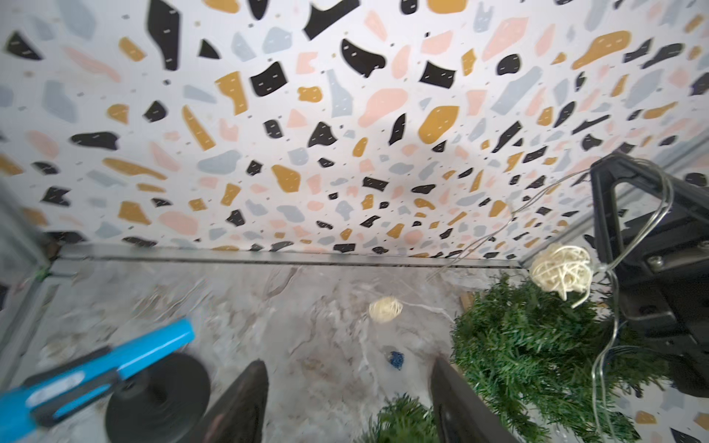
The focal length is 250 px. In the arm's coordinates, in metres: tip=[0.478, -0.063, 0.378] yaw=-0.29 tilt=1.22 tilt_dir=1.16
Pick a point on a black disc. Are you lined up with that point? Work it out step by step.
Black disc: at (153, 416)
Spot straight below the gripper: (266, 440)
Error right in the picture ≈ -0.147 m
Error up in the picture ≈ 0.020 m
Picture right, in the arm's axes = (cos(yaw), sin(yaw)) = (cos(-0.29), sin(-0.29)) = (0.958, -0.286)
Picture up, in the arm's axes = (-sin(yaw), cos(yaw)) = (0.286, 0.958)
Move = error right · picture right + error up · picture up = -0.147 · (0.958, -0.286) + 0.020 · (0.286, 0.958) = (-0.135, 0.061) m
Goal = tip + move = (0.478, -0.063) + (-0.135, 0.061) = (0.343, -0.002) m
Length of the move = √((-0.135)² + 0.061²) = 0.148 m
Lined up (within 0.02 m)? 0.148 ≥ 0.02, so no
